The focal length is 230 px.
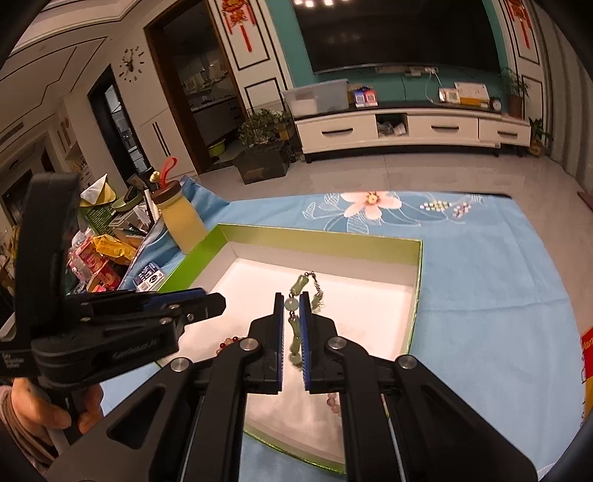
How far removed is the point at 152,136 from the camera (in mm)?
2262

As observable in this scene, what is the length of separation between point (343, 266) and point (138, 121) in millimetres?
3206

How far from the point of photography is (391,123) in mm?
1459

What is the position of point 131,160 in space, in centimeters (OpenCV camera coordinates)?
(-277.4, -138.0, 299.7)

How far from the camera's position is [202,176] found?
2444 mm

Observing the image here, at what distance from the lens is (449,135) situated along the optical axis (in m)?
1.257

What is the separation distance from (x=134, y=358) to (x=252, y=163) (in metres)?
1.774

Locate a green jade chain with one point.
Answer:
(293, 306)

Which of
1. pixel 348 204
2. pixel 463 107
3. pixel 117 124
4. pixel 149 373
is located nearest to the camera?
pixel 149 373

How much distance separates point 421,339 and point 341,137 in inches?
64.28

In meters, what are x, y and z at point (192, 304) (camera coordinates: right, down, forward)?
(-0.066, 0.042, 0.136)

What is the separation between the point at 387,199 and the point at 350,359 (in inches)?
14.38

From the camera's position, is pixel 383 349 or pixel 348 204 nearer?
pixel 383 349

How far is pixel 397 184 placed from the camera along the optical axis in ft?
4.113

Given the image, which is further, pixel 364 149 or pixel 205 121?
pixel 205 121

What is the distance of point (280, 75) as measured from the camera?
156.4 cm

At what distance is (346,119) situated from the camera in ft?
4.718

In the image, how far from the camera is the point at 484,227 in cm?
26.3
